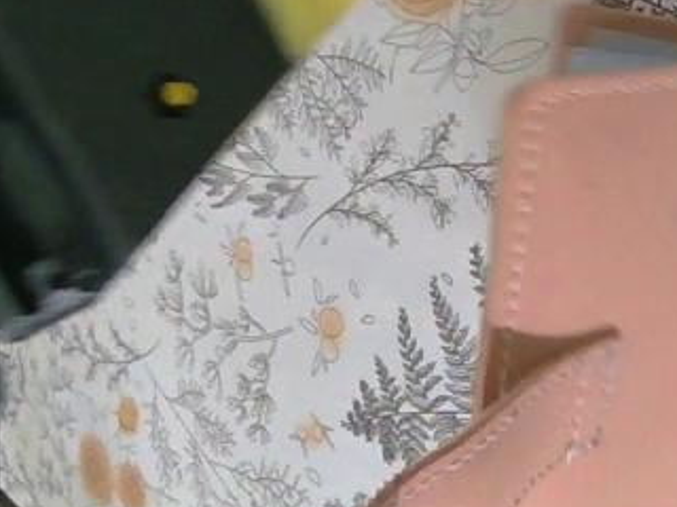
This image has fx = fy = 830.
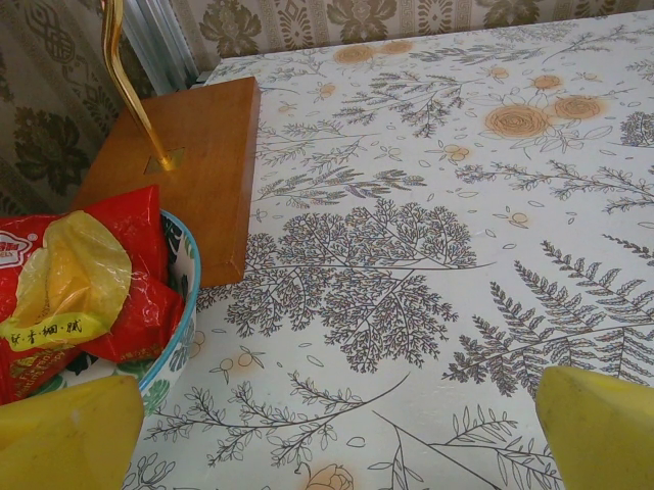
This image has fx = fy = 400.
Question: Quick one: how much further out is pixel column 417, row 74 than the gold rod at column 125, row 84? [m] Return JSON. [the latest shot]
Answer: {"estimate_m": 0.096}

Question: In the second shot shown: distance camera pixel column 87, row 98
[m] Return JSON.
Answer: {"estimate_m": 0.360}

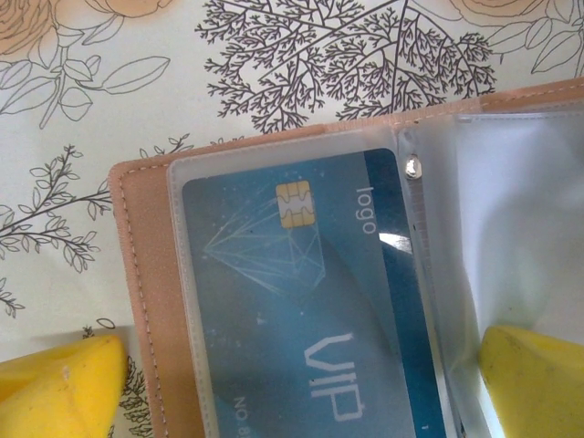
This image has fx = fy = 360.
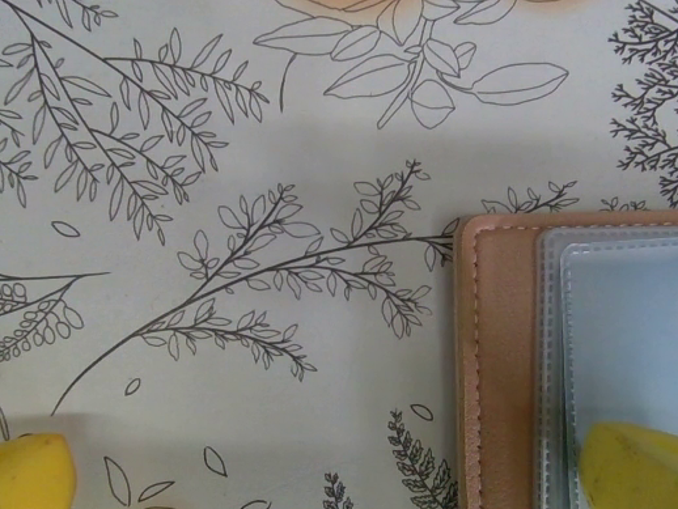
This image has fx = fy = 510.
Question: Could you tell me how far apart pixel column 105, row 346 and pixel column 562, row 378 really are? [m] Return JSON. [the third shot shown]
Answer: {"estimate_m": 0.099}

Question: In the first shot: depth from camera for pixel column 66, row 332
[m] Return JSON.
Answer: {"estimate_m": 0.470}

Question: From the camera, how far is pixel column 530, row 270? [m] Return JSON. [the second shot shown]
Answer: {"estimate_m": 0.191}

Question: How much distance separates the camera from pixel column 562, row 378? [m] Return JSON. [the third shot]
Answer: {"estimate_m": 0.066}

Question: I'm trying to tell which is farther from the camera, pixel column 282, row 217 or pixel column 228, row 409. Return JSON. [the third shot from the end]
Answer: {"estimate": "pixel column 282, row 217"}

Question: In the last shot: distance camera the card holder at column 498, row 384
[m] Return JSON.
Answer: {"estimate_m": 0.101}

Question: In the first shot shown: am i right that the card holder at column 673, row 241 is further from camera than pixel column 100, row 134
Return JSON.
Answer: {"estimate": true}

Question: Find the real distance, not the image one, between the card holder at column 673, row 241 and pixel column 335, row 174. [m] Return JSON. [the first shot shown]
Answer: {"estimate_m": 0.166}

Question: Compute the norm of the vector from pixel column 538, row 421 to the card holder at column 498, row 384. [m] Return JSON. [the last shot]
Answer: {"estimate_m": 0.011}

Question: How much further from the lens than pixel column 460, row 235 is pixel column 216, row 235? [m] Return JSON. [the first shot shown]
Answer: {"estimate_m": 0.097}

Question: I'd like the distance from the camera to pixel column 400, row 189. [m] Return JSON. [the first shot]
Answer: {"estimate_m": 0.271}

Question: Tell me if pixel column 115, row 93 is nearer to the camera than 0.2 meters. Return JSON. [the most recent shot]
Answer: {"estimate": true}

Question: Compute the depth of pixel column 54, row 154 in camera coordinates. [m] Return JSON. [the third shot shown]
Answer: {"estimate_m": 0.100}

